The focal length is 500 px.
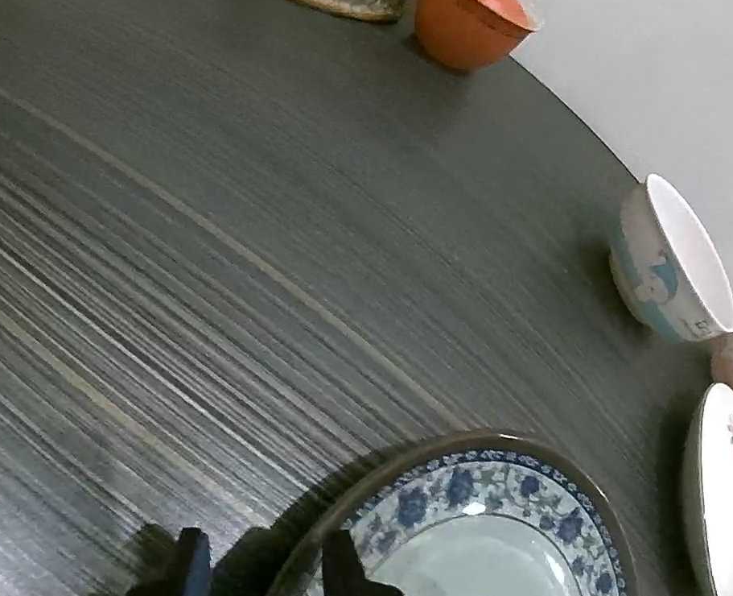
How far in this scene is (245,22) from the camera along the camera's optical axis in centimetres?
27.9

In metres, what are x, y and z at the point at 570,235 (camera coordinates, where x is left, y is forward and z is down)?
(-0.142, 0.327, -0.048)

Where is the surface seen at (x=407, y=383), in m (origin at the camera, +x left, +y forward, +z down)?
(-0.017, 0.202, 0.034)

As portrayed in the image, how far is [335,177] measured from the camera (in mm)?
238

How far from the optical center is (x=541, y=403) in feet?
0.781

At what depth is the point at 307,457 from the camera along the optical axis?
0.167 meters

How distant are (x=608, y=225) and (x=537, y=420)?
0.217 meters

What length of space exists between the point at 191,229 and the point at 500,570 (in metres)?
0.182

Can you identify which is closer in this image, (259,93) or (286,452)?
(286,452)

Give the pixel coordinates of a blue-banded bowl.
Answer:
[666,265]

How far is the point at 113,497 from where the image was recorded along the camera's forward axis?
130 mm

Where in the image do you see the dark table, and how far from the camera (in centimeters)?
[80, 304], 15.3 centimeters

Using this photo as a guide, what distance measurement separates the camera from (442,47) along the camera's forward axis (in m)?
0.343

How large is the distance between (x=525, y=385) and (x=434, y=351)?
2.21 inches

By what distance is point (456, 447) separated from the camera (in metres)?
0.170

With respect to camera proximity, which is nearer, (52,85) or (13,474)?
(13,474)

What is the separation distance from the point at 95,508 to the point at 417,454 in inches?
4.20

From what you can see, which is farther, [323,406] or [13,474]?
[323,406]

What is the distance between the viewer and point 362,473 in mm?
174
